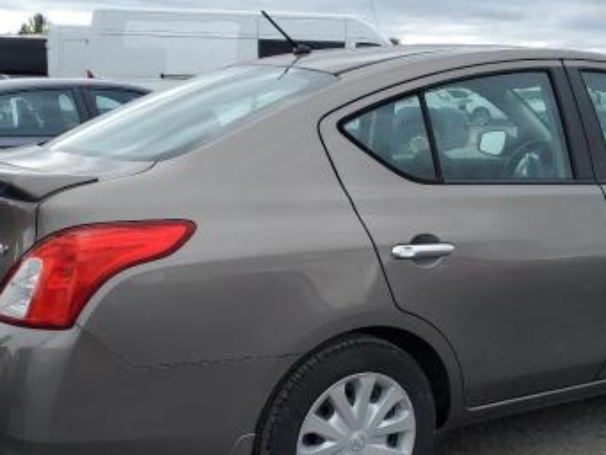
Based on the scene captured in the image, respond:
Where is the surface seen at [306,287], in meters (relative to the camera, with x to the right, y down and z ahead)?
(0.01, 0.18, 3.03)

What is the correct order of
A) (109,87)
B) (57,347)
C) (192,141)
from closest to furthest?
(57,347) → (192,141) → (109,87)

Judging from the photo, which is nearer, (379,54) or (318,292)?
(318,292)

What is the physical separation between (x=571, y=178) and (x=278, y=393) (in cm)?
147

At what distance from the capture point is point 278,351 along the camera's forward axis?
3.00 metres

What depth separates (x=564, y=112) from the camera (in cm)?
379

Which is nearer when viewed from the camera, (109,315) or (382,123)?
(109,315)

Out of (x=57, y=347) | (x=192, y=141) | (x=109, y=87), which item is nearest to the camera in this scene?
(x=57, y=347)

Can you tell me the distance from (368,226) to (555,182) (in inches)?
35.9

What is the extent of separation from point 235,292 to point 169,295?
0.20 metres

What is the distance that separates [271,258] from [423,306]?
0.58m

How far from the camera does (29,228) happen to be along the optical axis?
287cm

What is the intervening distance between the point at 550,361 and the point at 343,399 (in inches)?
36.1

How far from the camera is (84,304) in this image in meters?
2.78

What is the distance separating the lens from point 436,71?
11.7 feet

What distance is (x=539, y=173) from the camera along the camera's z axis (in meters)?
3.69

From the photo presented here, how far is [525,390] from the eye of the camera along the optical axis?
3.62 meters

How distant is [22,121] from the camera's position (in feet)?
26.5

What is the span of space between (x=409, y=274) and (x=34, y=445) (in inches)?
49.3

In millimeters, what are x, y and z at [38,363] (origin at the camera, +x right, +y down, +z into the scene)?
(-719, 373, 2768)

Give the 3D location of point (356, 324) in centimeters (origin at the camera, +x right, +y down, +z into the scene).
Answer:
(17, 31, 312)

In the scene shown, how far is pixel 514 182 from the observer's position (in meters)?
3.59

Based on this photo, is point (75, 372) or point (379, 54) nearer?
point (75, 372)
